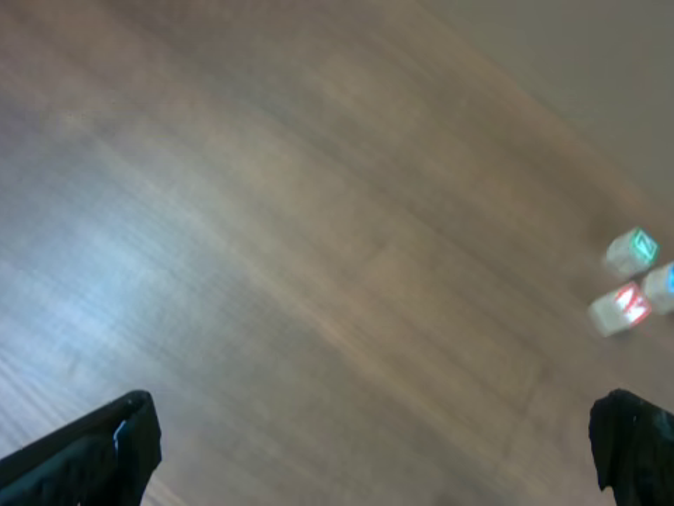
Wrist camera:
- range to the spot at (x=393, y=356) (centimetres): 32.2
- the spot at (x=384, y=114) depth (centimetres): 42.2
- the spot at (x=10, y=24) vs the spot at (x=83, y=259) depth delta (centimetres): 5.6
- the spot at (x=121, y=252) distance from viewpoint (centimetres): 30.2
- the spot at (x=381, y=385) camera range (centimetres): 31.1
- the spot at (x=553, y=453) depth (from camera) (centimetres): 32.5
